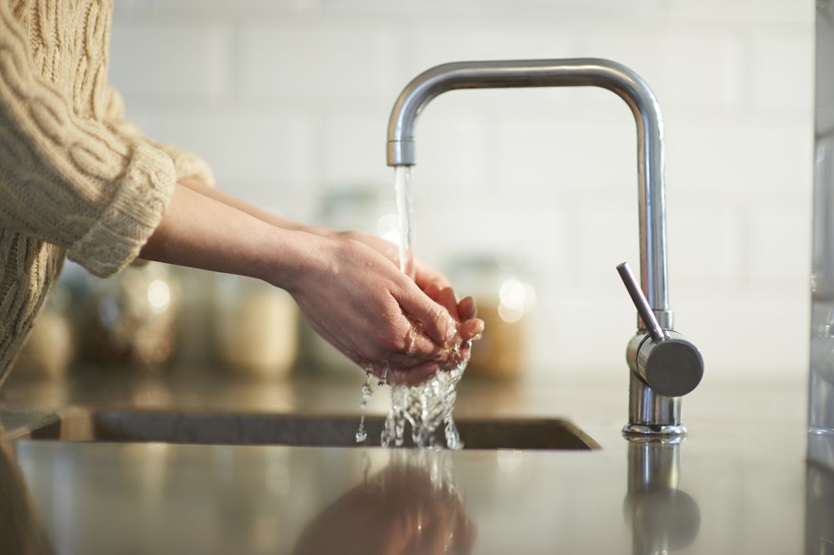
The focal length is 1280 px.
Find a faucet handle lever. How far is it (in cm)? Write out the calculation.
Location: (641, 303)
Edges: (620, 264), (661, 341)
Span in pixels = sqrt((661 - 620)**2 + (341 - 264)**2) = 87 px
Actual span ~ 6.2 cm
Distance = focal length * actual span / span in pixels = 1280 * 6.2 / 87 = 91.2 cm
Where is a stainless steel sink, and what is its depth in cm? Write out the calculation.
Location: (294, 432)
Edges: (19, 436), (595, 444)
Span in pixels = sqrt((595 - 19)**2 + (444 - 436)**2) = 576 px
Actual span ~ 50.5 cm
Distance = focal length * actual span / span in pixels = 1280 * 50.5 / 576 = 112.2 cm
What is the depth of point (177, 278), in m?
1.48
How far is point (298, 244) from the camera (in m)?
0.89
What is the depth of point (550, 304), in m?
1.50
